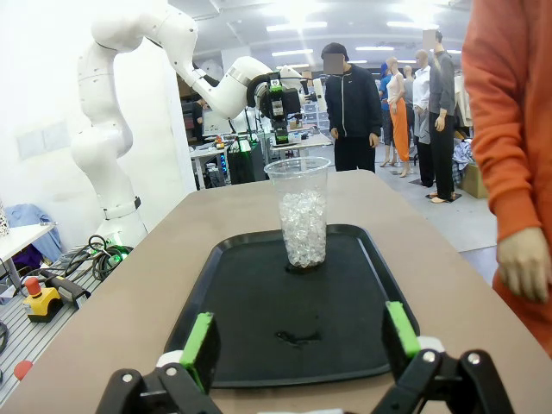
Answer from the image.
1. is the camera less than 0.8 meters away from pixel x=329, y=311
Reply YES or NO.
YES
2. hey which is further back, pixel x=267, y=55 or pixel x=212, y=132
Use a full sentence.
Checking pixel x=267, y=55 against pixel x=212, y=132, the farther from the camera turns out to be pixel x=267, y=55.
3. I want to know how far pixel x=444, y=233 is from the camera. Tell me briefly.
The camera's distance to pixel x=444, y=233 comes out to 2.29 meters.
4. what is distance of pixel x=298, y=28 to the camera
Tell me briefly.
From the lens, pixel x=298, y=28 is about 4.28 meters away.
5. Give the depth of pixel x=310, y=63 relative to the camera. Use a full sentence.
As far as I can tell, pixel x=310, y=63 is 4.84 meters from the camera.
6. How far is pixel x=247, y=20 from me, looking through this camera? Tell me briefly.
The distance from the camera to pixel x=247, y=20 is 3.86 meters.
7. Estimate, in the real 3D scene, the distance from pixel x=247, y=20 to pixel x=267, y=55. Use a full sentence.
The actual distance between pixel x=247, y=20 and pixel x=267, y=55 is close to 1.00 meters.
